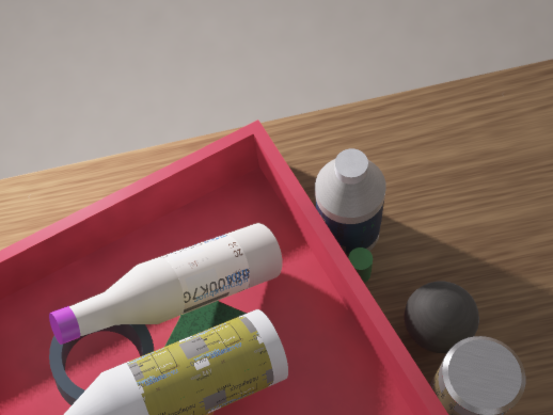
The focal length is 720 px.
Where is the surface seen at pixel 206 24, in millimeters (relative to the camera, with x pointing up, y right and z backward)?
(528, -202, -2081)

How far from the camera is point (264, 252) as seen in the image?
713 mm

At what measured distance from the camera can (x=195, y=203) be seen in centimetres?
82.2

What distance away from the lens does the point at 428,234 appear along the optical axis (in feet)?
2.586

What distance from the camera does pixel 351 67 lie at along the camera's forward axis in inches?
77.69

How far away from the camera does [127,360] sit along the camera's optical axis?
0.745m

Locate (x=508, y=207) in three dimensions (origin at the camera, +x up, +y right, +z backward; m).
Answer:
(0.000, 0.250, -0.796)

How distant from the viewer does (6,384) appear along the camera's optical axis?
74.2 cm

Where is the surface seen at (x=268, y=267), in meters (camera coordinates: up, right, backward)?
(-0.060, -0.008, -0.717)

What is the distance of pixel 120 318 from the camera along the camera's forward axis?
64.5 centimetres

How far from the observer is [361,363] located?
72.7cm

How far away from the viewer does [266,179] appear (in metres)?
0.829

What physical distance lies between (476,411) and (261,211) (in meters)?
0.329
